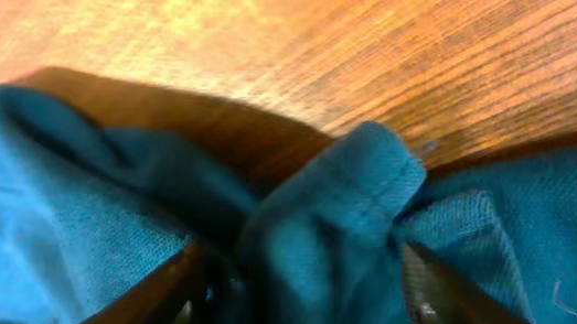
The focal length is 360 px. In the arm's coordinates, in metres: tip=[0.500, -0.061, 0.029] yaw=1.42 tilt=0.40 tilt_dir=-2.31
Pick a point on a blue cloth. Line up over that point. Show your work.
Blue cloth: pixel (92, 197)
Going straight down, the gripper lands at: (327, 235)
Error right in the image: about -0.087 m
Error up in the image: about 0.001 m
Image right, in the arm's axes = (cos(yaw), sin(yaw)) = (cos(1.42), sin(1.42)) = (0.150, 0.989)
Image up, in the arm's axes = (-sin(yaw), cos(yaw)) = (-0.989, 0.150)
Move = error right * image right + error up * image up = -0.087 * (0.150, 0.989) + 0.001 * (-0.989, 0.150) = (-0.014, -0.086) m
New position = tip + move = (0.500, -0.061) + (-0.014, -0.086) = (0.486, -0.147) m
Length of the move = sqrt((-0.014)^2 + (-0.086)^2) = 0.087 m
Already lined up (within 0.02 m)? 0.087 >= 0.02, so no
